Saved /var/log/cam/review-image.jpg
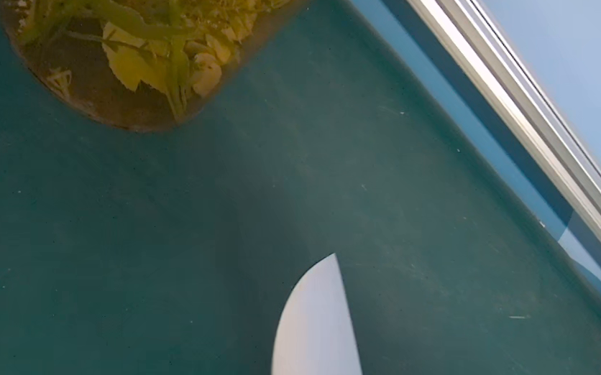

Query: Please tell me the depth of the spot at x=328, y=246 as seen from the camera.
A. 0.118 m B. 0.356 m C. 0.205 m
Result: B
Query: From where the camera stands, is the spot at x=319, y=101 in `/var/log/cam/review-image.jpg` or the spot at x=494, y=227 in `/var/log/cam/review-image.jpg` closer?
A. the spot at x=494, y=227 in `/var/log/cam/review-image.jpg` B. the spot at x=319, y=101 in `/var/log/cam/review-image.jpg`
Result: B
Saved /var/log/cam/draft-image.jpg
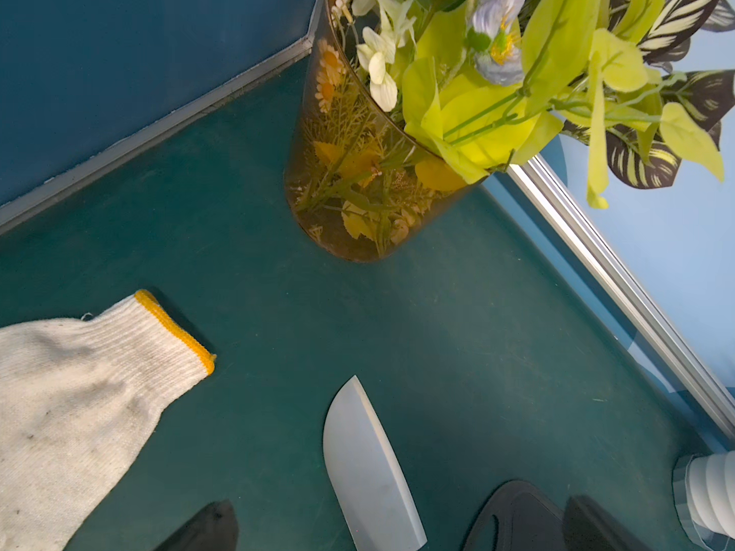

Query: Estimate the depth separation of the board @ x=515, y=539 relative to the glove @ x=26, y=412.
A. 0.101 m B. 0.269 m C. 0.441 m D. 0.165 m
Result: A
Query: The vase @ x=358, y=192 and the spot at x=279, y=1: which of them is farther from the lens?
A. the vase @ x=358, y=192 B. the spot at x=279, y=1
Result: B
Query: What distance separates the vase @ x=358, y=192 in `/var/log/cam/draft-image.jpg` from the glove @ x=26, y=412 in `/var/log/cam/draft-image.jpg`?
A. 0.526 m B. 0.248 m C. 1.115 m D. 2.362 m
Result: B
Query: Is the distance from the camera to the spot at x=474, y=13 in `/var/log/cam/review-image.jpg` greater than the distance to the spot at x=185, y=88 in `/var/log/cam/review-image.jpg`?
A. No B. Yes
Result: B
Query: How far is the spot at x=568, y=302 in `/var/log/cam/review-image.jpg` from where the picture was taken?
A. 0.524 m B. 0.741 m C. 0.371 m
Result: A
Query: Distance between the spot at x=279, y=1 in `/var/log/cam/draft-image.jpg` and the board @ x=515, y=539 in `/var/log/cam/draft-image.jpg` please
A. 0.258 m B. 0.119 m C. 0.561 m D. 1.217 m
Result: C
